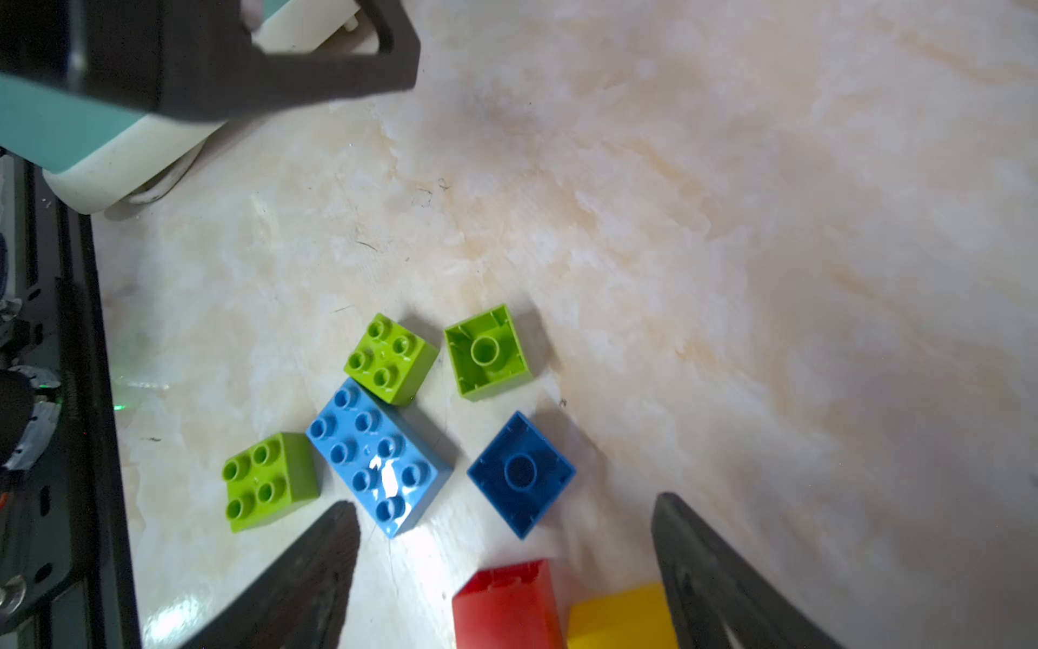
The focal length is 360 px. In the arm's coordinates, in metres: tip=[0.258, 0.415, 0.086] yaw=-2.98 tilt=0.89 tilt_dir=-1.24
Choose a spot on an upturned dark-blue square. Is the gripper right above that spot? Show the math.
Upturned dark-blue square: pixel (521, 476)
Where the gripper would land: (533, 507)
Error right in the image ≈ -0.005 m
Error up in the image ≈ 0.010 m
Image right, in the arm's axes = (cos(yaw), sin(yaw)) = (cos(-2.98), sin(-2.98)) = (-0.987, -0.161)
Image up, in the arm's axes = (-sin(yaw), cos(yaw)) = (0.161, -0.987)
Move = error right · image right + error up · image up = -0.005 · (-0.987, -0.161) + 0.010 · (0.161, -0.987) = (0.007, -0.009) m
New position = tip + move = (0.258, 0.415) + (0.007, -0.009) = (0.265, 0.406) m
Length of the move = √(0.007² + (-0.009)²) = 0.011 m
Lined up (within 0.02 m)? 0.011 < 0.02, so yes
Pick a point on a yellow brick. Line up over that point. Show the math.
Yellow brick: pixel (621, 616)
Where the gripper would land: (533, 507)
Error right in the image ≈ 0.030 m
Error up in the image ≈ -0.030 m
Image right, in the arm's axes = (cos(yaw), sin(yaw)) = (cos(-2.98), sin(-2.98)) = (-0.987, -0.161)
Image up, in the arm's axes = (-sin(yaw), cos(yaw)) = (0.161, -0.987)
Move = error right · image right + error up · image up = 0.030 · (-0.987, -0.161) + (-0.030) · (0.161, -0.987) = (-0.034, 0.025) m
New position = tip + move = (0.258, 0.415) + (-0.034, 0.025) = (0.224, 0.440) m
Length of the move = √((-0.034)² + 0.025²) = 0.042 m
Lined up before the move (within 0.02 m)? 0.042 ≥ 0.02, so no
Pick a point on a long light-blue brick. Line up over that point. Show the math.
Long light-blue brick: pixel (380, 455)
Where the gripper would land: (533, 507)
Error right in the image ≈ -0.066 m
Error up in the image ≈ 0.018 m
Image right, in the arm's axes = (cos(yaw), sin(yaw)) = (cos(-2.98), sin(-2.98)) = (-0.987, -0.161)
Image up, in the arm's axes = (-sin(yaw), cos(yaw)) = (0.161, -0.987)
Move = error right · image right + error up · image up = -0.066 · (-0.987, -0.161) + 0.018 · (0.161, -0.987) = (0.068, -0.007) m
New position = tip + move = (0.258, 0.415) + (0.068, -0.007) = (0.326, 0.408) m
Length of the move = √(0.068² + (-0.007)²) = 0.068 m
Lined up before the move (within 0.02 m)? 0.068 ≥ 0.02, so no
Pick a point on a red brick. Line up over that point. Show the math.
Red brick: pixel (505, 603)
Where the gripper would land: (533, 507)
Error right in the image ≈ -0.009 m
Error up in the image ≈ -0.027 m
Image right, in the arm's axes = (cos(yaw), sin(yaw)) = (cos(-2.98), sin(-2.98)) = (-0.987, -0.161)
Image up, in the arm's axes = (-sin(yaw), cos(yaw)) = (0.161, -0.987)
Move = error right · image right + error up · image up = -0.009 · (-0.987, -0.161) + (-0.027) · (0.161, -0.987) = (0.005, 0.028) m
New position = tip + move = (0.258, 0.415) + (0.005, 0.028) = (0.263, 0.443) m
Length of the move = √(0.005² + 0.028²) = 0.028 m
Lined up before the move (within 0.02 m)? 0.028 ≥ 0.02, so no
